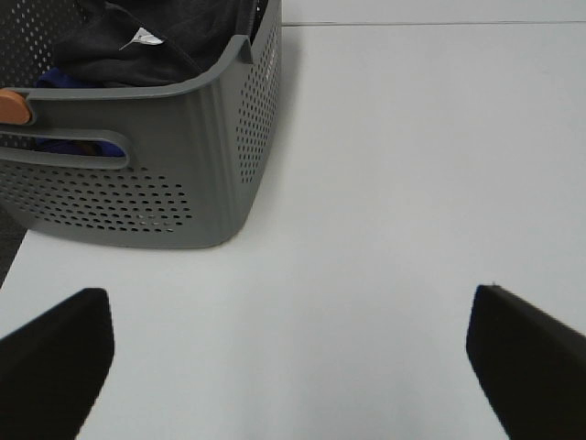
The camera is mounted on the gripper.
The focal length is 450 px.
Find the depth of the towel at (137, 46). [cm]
42.2 cm.
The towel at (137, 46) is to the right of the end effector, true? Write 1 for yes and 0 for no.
0
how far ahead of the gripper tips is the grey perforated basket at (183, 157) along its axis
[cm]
21.2 cm.
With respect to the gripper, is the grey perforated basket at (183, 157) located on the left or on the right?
Left.
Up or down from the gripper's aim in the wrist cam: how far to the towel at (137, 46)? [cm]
5.6 cm up.
